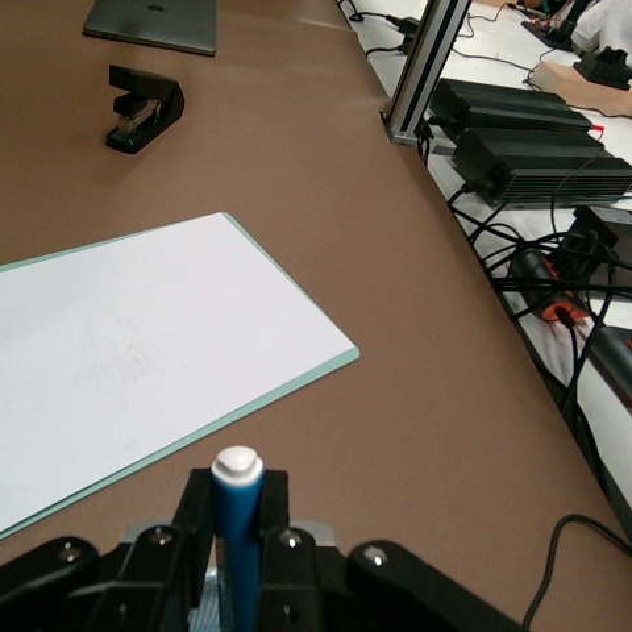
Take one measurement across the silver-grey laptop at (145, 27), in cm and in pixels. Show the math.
Actual size ≈ 23.1 cm
Opposite edges: (83, 27), (215, 27)
Size in pixels = 215 − 83 = 132 px
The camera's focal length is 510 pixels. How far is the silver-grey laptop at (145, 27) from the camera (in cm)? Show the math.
Depth = focal length × actual size / size in pixels = 510 × 23.1 / 132 = 89.2 cm
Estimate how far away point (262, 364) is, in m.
0.41
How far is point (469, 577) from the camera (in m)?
0.33
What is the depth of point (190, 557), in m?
0.12
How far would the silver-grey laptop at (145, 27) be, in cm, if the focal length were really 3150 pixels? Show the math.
Depth = focal length × actual size / size in pixels = 3150 × 23.1 / 132 = 551.2 cm
